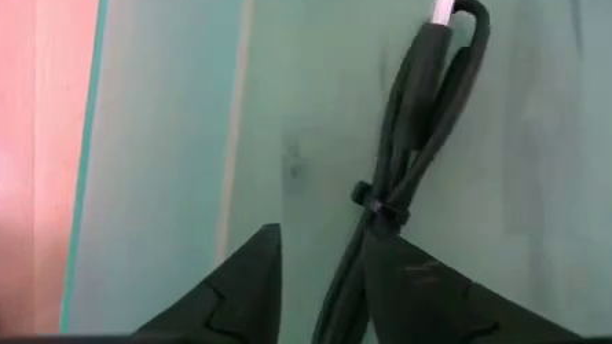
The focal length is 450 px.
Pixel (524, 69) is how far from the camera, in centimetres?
13.2 cm

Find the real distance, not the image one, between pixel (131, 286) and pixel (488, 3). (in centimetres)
14.3 cm

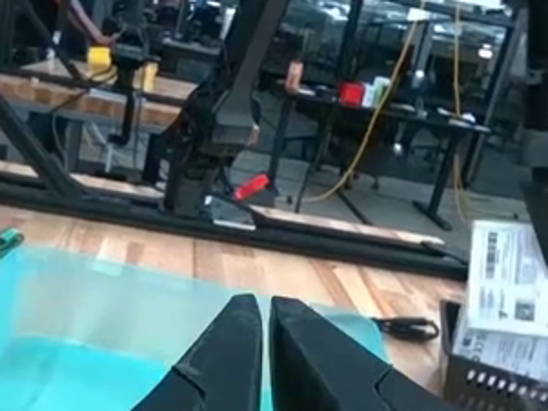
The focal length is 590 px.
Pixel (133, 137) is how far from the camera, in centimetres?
161.3 cm

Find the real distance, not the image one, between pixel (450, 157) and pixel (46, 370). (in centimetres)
459.0 cm

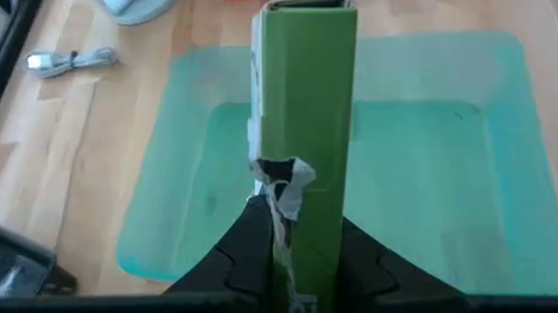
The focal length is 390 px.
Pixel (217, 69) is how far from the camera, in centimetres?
32.6 cm

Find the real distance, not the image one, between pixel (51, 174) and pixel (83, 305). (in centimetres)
38.6 cm

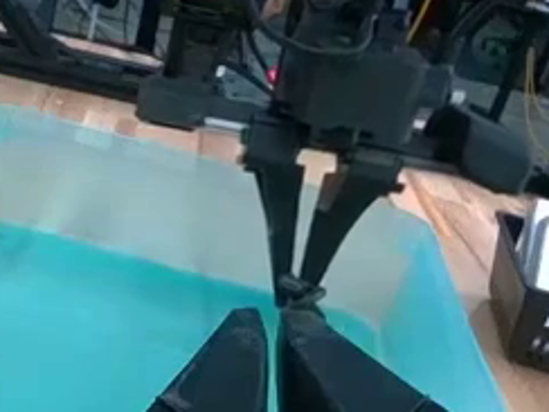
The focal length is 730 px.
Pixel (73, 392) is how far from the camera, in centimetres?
26.0 cm

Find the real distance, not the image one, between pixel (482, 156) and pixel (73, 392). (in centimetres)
21.2 cm

